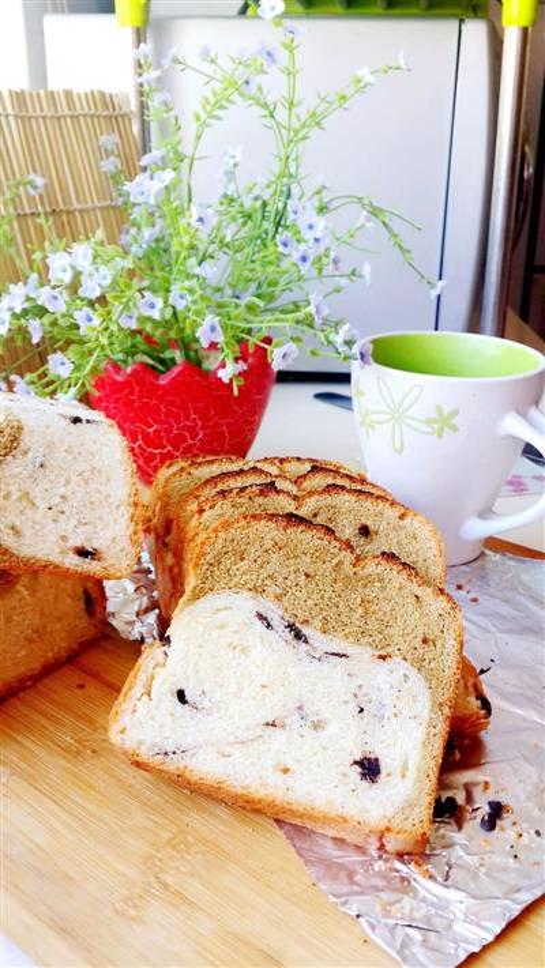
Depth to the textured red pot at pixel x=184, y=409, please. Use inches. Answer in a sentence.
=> The camera's distance to the textured red pot at pixel x=184, y=409 comes out to 27.7 in.
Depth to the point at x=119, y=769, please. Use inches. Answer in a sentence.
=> The camera's distance to the point at x=119, y=769 comes out to 21.8 in.
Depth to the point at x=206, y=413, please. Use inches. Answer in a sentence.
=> The camera's distance to the point at x=206, y=413 comes out to 27.9 in.
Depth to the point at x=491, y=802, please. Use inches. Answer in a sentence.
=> The camera's distance to the point at x=491, y=802 comes out to 21.0 in.
